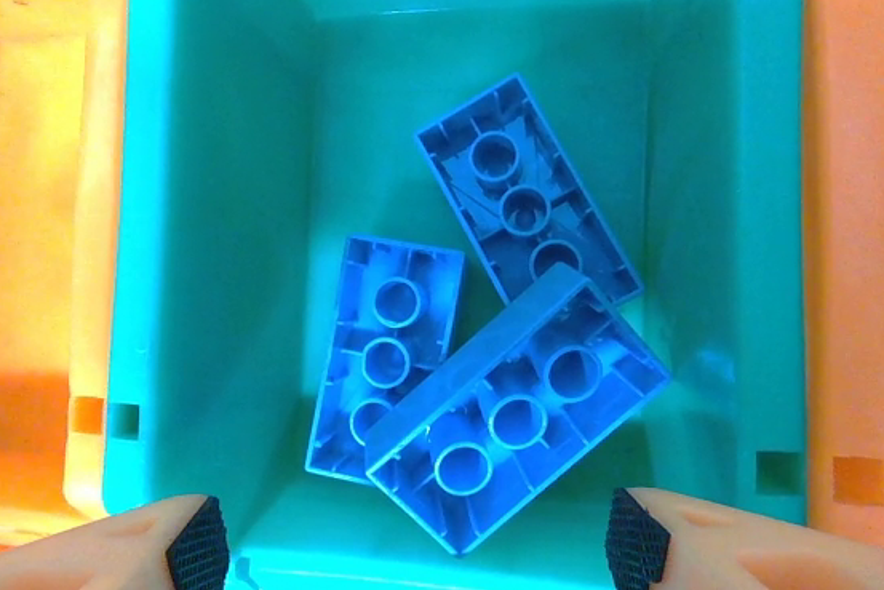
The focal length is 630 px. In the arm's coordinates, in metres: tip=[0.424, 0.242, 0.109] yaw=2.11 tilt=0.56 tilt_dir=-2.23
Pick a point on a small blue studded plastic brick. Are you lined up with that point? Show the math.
Small blue studded plastic brick: pixel (549, 379)
Where the gripper would land: (460, 459)
Gap right in the picture ≈ 0.020 m
Gap up in the picture ≈ 0.017 m
Picture right, in the arm's axes = (cos(yaw), sin(yaw)) = (cos(2.11), sin(2.11)) = (-0.513, 0.858)
Picture up, in the arm's axes = (-sin(yaw), cos(yaw)) = (-0.858, -0.513)
Move = gap right * picture right + gap up * picture up = 0.020 * (-0.513, 0.858) + 0.017 * (-0.858, -0.513) = (-0.025, 0.008) m
Target = tip + move = (0.424, 0.242) + (-0.025, 0.008) = (0.399, 0.250) m
Length of the move = sqrt((-0.025)^2 + 0.008^2) = 0.026 m
Lined up (within 0.02 m)? 0.026 >= 0.02, so no
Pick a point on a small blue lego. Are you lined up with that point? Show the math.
Small blue lego: pixel (398, 290)
Where the gripper would land: (460, 459)
Gap right in the picture ≈ -0.019 m
Gap up in the picture ≈ 0.040 m
Picture right, in the arm's axes = (cos(yaw), sin(yaw)) = (cos(2.11), sin(2.11)) = (-0.513, 0.858)
Picture up, in the arm's axes = (-sin(yaw), cos(yaw)) = (-0.858, -0.513)
Move = gap right * picture right + gap up * picture up = -0.019 * (-0.513, 0.858) + 0.040 * (-0.858, -0.513) = (-0.025, -0.037) m
Target = tip + move = (0.424, 0.242) + (-0.025, -0.037) = (0.399, 0.205) m
Length of the move = sqrt((-0.025)^2 + (-0.037)^2) = 0.045 m
Lined up (within 0.02 m)? 0.045 >= 0.02, so no
